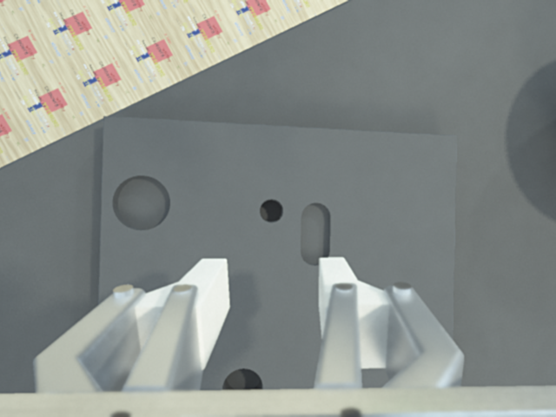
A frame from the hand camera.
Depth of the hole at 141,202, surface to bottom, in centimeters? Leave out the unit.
0.6
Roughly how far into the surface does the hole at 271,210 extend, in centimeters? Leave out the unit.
1.4
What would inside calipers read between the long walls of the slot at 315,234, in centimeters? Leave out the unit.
1.5
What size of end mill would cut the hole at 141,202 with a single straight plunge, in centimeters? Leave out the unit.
2.5
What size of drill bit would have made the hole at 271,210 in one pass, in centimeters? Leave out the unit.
1.2
